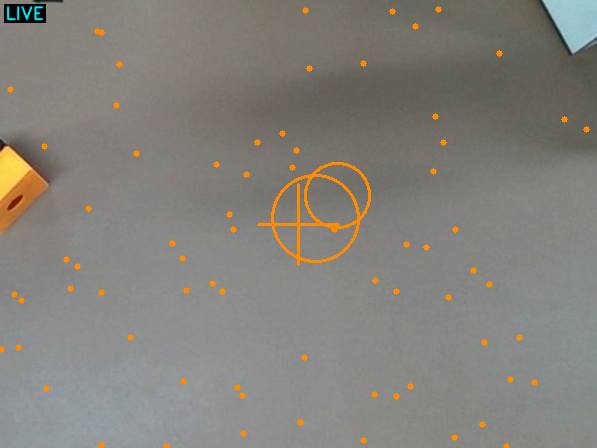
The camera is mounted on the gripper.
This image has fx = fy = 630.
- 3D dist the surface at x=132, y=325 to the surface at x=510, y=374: 38.4 cm
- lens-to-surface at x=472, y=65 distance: 72.0 cm
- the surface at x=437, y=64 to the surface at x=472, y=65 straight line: 4.0 cm
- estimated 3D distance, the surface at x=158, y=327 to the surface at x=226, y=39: 31.7 cm
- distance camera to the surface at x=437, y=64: 71.4 cm
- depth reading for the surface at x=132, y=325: 61.4 cm
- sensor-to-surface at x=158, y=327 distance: 61.8 cm
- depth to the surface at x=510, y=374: 66.9 cm
